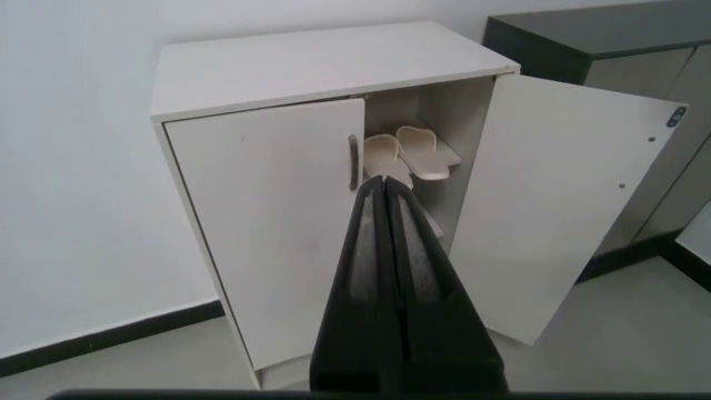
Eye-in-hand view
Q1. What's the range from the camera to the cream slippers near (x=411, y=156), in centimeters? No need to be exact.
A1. Around 70 cm.

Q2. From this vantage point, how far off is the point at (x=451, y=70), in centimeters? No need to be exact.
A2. Around 51 cm.

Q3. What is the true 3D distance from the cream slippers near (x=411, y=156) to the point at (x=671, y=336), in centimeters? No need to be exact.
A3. Around 109 cm.

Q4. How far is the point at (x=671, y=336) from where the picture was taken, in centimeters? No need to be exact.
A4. Around 111 cm.

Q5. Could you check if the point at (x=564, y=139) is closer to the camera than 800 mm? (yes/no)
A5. Yes.

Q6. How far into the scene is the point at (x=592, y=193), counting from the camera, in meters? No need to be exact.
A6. Around 0.60 m.

